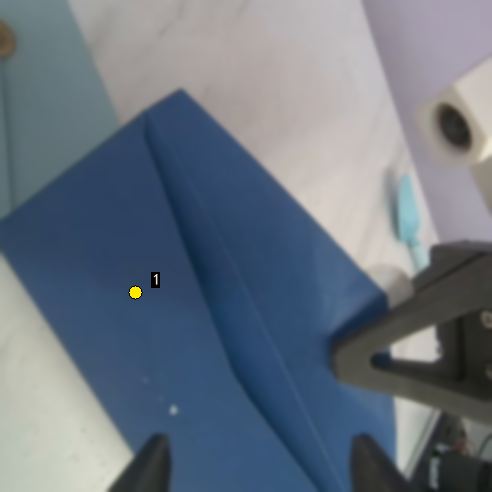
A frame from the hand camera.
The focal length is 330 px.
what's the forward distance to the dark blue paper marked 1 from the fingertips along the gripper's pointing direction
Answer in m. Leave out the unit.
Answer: 0.069
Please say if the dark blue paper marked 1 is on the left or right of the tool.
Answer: left
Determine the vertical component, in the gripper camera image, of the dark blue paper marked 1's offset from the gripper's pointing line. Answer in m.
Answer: up: 0.010
